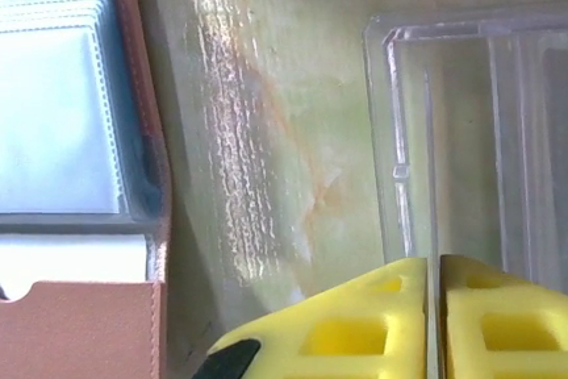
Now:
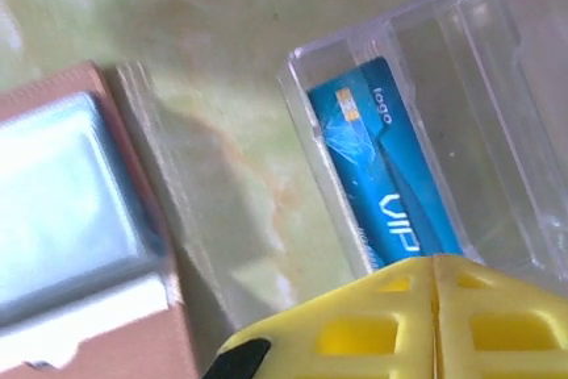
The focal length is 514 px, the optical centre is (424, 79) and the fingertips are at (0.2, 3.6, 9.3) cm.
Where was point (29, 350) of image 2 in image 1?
out of view
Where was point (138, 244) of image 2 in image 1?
[124, 195]
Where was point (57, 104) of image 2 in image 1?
out of view
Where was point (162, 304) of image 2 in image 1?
[140, 276]
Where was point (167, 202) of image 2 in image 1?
[178, 149]
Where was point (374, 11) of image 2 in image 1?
out of view
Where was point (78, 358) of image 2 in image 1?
[31, 298]
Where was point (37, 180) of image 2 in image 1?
[19, 74]
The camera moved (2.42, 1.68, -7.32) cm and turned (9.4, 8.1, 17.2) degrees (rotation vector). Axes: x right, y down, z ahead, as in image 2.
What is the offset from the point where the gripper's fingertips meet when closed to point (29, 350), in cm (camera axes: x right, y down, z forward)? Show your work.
In image 1: out of view, so can't triangulate
Depth ≈ 19.4 cm
Right of the camera ≈ -15.1 cm
Down from the camera ≈ 10.3 cm
Offset = (right, down, depth) - fingertips = (-15.1, 10.3, 19.4) - (0.2, 3.6, 9.3) = (-15.3, 6.7, 10.1) cm
Would the fingertips close on that exact spot? no
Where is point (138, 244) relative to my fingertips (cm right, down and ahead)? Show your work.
In image 1: (124, 195)
Lens distortion: small
Without the rotation = (124, 195) rotated by (-9.4, -8.1, -17.2) degrees = (63, 417)
Parallax in y = 417 - 244 = 173 px
Pixels from centre = 417 - 79 = 338 px
Depth = (focal length × move down - pixels from centre × move ahead) / parallax = (514 × 1.68 - 338 × (-7.32)) / 173 = (863.52 - (-2474.16)) / 173 = 3337.68 / 173 = 19.3 cm
Right of the camera = (x - centre x) × depth / focal length = (138 - 424) × 19.3 / 514 = -10.7 cm
Down from the camera = (y - centre y) × depth / focal length = (244 - 79) × 19.3 / 514 = 6.2 cm
Offset = (right, down, depth) - fingertips = (-10.7, 6.2, 19.3) - (0.2, 3.6, 9.3) = (-10.9, 2.6, 10.0) cm
Would the fingertips close on that exact spot? no
